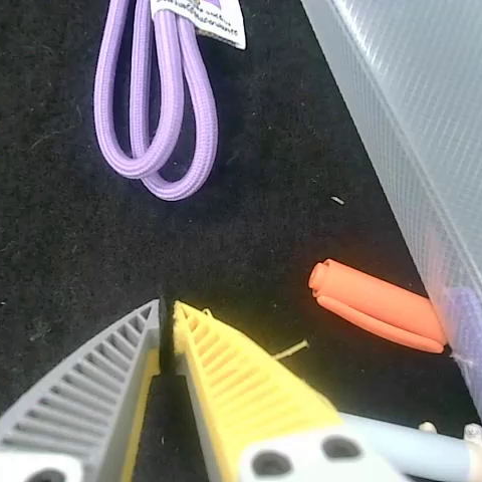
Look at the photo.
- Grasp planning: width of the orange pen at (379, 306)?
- roughly 1.5 centimetres
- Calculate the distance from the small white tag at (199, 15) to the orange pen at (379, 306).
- I'd say 9.8 centimetres.
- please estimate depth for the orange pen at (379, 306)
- Around 12.7 centimetres.
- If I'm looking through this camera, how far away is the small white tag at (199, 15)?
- 13.4 centimetres, roughly.
